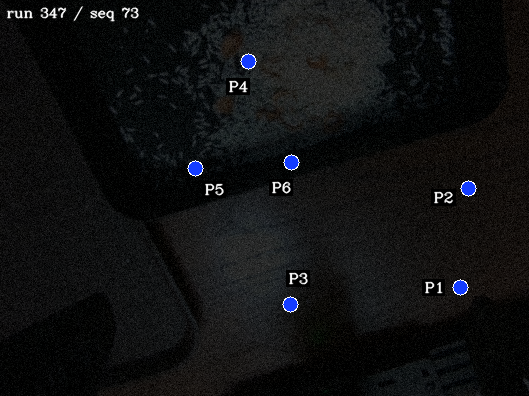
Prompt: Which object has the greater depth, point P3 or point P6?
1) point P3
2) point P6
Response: 1)

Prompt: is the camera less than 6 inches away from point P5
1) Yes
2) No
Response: 2)

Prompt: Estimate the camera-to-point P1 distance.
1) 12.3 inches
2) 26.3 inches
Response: 1)

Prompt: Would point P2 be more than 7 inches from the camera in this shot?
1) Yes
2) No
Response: 1)

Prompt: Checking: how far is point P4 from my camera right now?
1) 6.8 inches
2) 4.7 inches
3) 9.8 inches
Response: 3)

